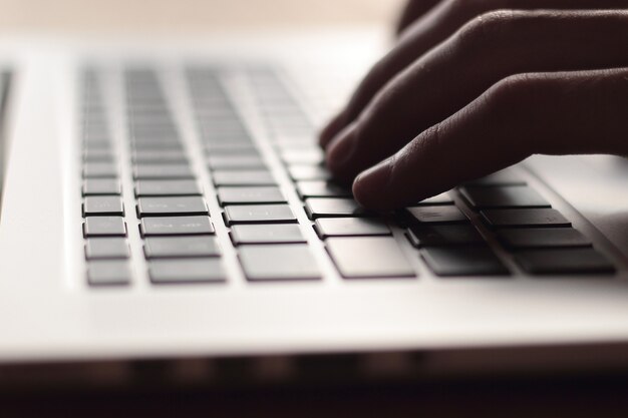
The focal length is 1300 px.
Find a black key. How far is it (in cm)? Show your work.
Pixel: (564, 262)
Edges: (515, 260), (612, 264)
Size in pixels = √((612 − 515)² + (264 − 260)²) = 97 px
Actual size ≈ 1.7 cm
Distance = focal length × actual size ÷ size in pixels = 1300 × 1.7 ÷ 97 = 22.8 cm
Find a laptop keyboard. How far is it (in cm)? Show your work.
Pixel: (269, 217)
Edges: (84, 164), (606, 257)
Size in pixels = √((606 − 84)² + (257 − 164)²) = 530 px
Actual size ≈ 10.0 cm
Distance = focal length × actual size ÷ size in pixels = 1300 × 10.0 ÷ 530 = 24.5 cm
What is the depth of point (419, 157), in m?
0.25
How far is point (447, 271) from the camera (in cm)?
22.1
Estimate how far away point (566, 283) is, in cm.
22.0
